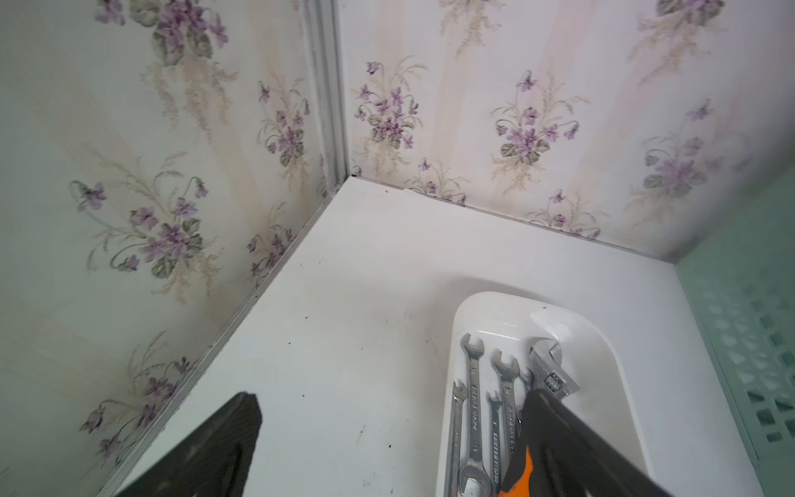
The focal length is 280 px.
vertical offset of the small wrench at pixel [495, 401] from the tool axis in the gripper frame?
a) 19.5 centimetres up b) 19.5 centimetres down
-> b
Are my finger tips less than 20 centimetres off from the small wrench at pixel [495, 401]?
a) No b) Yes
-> a
